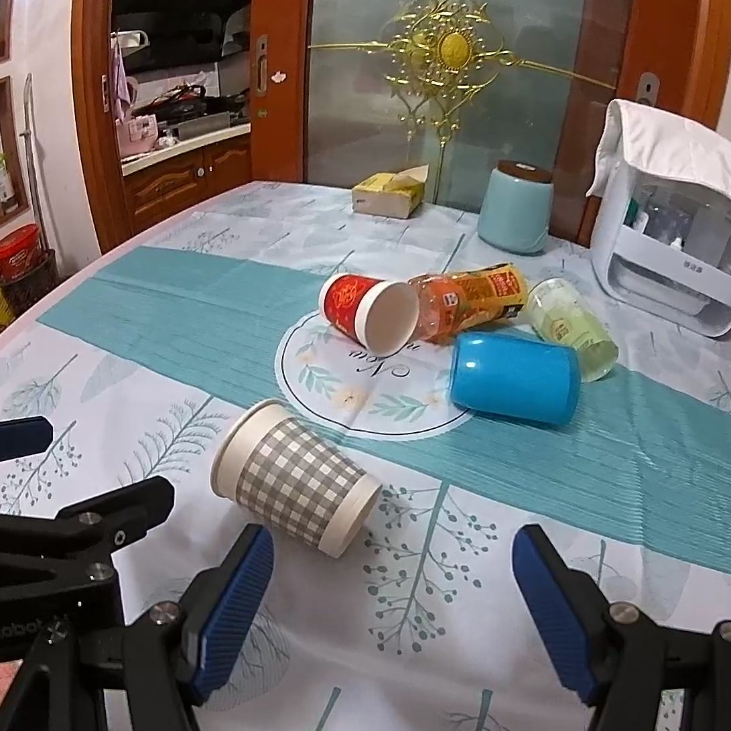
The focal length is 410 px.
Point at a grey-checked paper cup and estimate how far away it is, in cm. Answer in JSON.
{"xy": [270, 463], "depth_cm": 21.4}
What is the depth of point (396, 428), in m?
0.320
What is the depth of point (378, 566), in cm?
24.3
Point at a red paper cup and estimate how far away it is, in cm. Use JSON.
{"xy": [374, 311], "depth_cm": 33.5}
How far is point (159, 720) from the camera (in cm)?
4.7
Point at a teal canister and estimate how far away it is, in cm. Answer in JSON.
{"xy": [516, 209], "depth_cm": 52.4}
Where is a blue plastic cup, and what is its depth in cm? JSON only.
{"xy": [504, 375], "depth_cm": 30.3}
